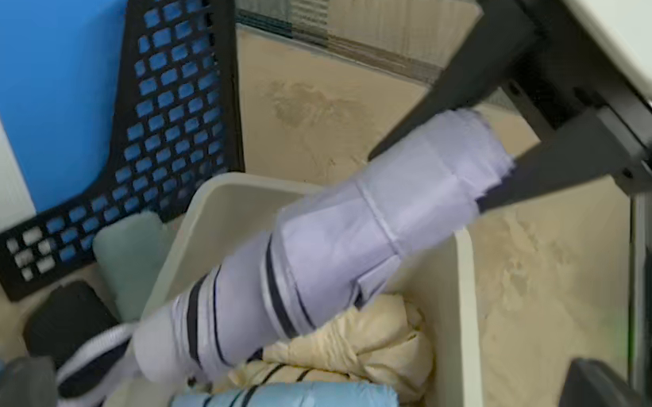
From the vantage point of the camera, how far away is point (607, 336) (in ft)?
1.758

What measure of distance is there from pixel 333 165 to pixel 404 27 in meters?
0.246

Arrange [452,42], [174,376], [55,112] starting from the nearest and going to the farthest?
[174,376], [55,112], [452,42]

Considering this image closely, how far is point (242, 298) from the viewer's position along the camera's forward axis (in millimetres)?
197

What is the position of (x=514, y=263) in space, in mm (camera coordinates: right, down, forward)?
(192, 52, 578)

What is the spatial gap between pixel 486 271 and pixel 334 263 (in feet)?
1.381

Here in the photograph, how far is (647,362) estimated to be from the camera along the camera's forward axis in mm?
522

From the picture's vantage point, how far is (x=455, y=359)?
0.371 meters

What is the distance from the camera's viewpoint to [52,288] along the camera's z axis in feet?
1.736

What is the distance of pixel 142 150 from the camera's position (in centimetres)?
50.0

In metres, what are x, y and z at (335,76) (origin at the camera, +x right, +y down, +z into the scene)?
(0.012, -0.172, 0.742)

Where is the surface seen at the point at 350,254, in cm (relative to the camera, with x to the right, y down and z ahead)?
(0.8, 1.4, 18.2)

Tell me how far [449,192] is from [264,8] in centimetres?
74.2

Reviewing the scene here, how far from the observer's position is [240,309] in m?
0.198

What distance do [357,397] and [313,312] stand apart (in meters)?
0.212

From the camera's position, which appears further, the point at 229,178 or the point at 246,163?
the point at 246,163

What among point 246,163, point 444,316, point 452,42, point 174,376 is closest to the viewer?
point 174,376

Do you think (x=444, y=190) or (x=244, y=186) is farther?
(x=244, y=186)

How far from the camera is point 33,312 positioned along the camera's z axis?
0.477 meters

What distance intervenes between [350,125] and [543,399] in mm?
343

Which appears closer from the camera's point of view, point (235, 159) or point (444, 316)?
point (444, 316)

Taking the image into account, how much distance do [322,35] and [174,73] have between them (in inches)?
16.17

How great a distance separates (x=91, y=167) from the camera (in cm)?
50.4
